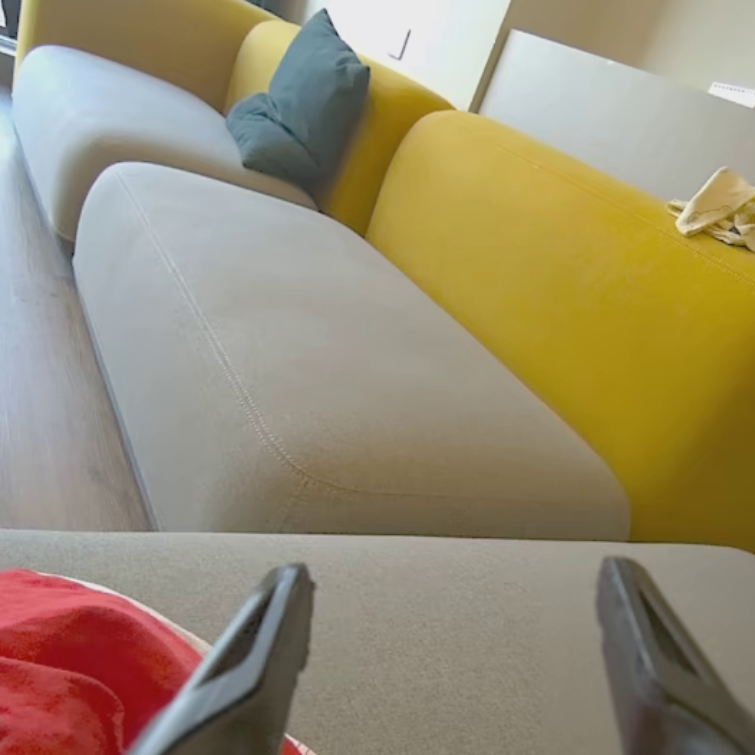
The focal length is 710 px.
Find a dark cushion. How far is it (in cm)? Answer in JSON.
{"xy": [293, 125], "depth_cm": 166.6}
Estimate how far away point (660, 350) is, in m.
1.002
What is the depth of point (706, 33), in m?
1.667
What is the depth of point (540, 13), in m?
1.822
